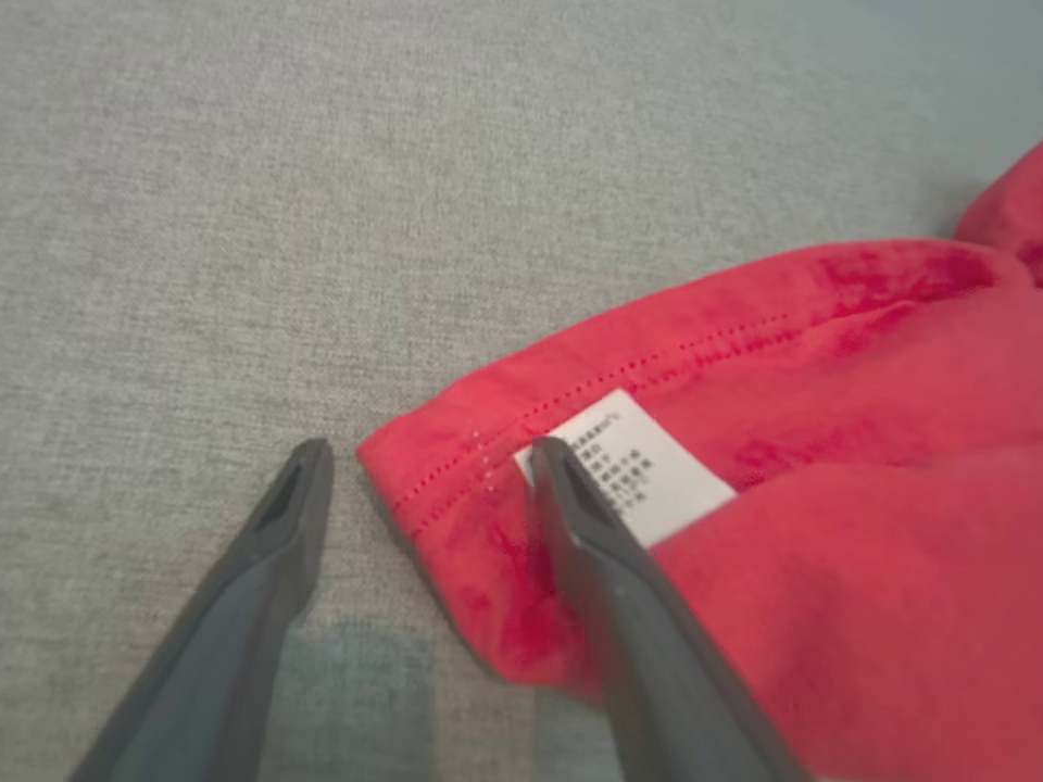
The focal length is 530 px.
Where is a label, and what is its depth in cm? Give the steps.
Pixel: (641, 468)
Opposite edges: (593, 404), (691, 522)
Apparent size = √((691 - 593)² + (522 - 404)²) = 153 px
Actual size ≈ 2.9 cm
Distance = focal length × actual size / apparent size = 530 × 2.9 / 153 = 10.0 cm
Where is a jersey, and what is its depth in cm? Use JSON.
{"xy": [837, 566], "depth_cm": 8.7}
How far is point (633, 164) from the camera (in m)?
0.15
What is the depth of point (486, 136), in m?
0.14
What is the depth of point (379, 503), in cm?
10.1
